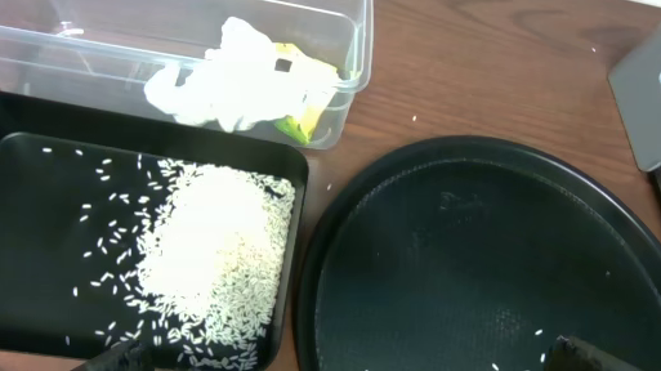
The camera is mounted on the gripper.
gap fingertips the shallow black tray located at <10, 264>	326 mm
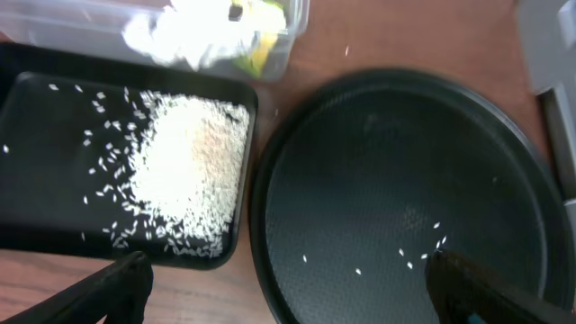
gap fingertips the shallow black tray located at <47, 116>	337 mm
